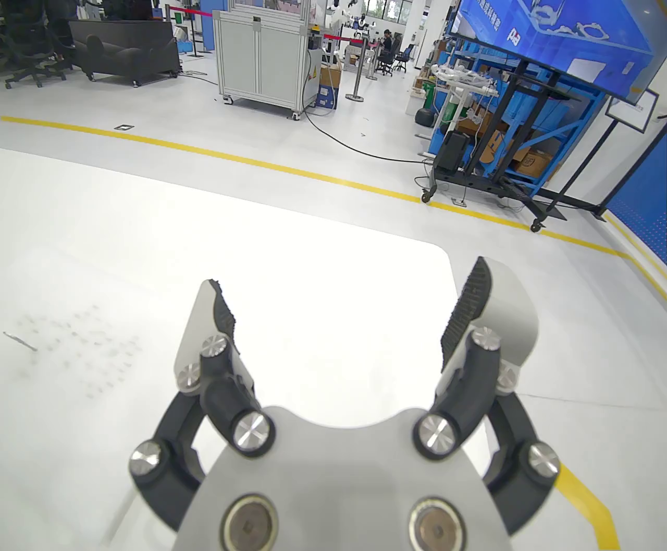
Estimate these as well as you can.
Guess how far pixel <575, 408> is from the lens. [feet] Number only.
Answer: 3.3
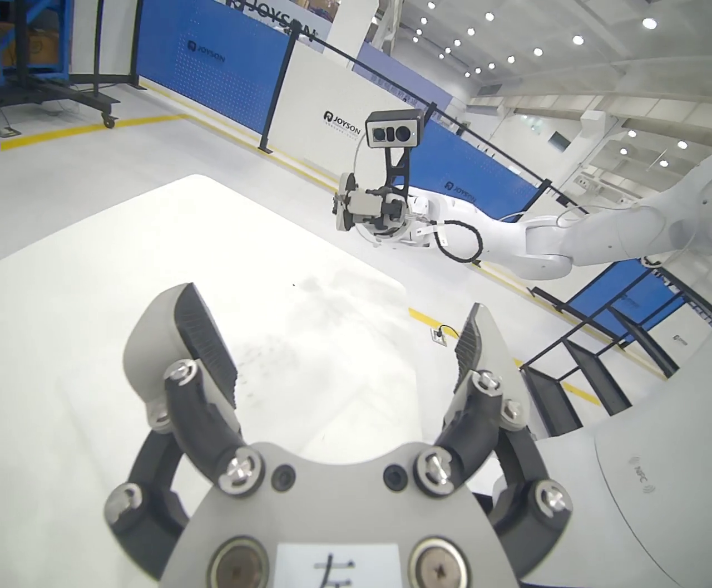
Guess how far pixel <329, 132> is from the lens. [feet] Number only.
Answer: 9.2
